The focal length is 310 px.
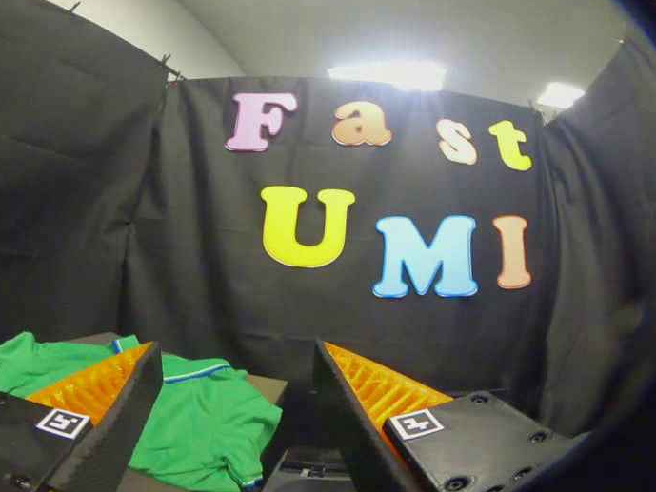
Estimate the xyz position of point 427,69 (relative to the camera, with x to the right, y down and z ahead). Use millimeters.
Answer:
(903, -1527, 2012)

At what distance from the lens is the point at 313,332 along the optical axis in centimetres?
97.0

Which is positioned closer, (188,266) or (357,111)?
(188,266)

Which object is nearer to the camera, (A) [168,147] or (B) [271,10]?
(A) [168,147]

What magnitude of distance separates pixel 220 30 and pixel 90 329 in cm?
237.8

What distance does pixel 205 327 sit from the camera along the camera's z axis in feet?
3.154

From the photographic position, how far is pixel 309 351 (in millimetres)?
954

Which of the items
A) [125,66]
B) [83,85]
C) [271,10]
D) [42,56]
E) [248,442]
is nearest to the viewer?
[248,442]

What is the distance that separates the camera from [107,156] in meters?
0.850

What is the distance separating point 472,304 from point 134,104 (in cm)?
153.2

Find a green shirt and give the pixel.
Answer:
(199, 425)

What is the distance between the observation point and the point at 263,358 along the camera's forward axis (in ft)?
3.115

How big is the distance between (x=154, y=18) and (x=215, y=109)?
0.980 meters

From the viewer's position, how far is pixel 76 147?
28.46 inches

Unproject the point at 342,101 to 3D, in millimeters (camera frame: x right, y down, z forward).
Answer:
(91, -672, 1161)

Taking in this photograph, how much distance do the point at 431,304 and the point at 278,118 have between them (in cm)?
96.8

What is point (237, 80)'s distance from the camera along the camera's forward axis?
3.779ft

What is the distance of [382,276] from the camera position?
1.010m
